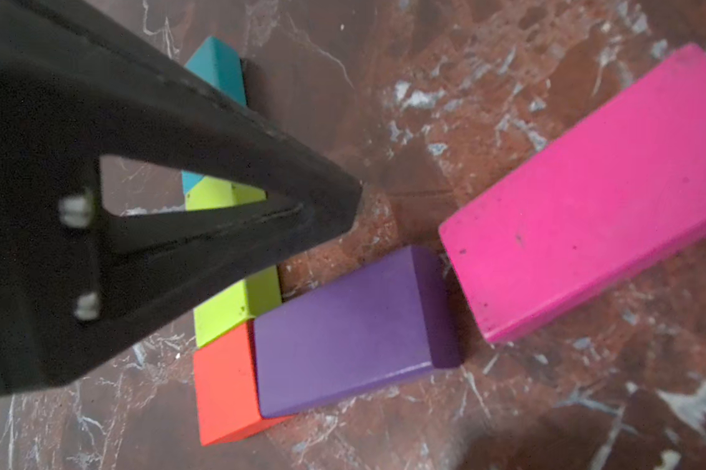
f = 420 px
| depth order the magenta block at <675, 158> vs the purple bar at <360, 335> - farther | The purple bar |
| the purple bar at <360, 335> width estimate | 0.03 metres |
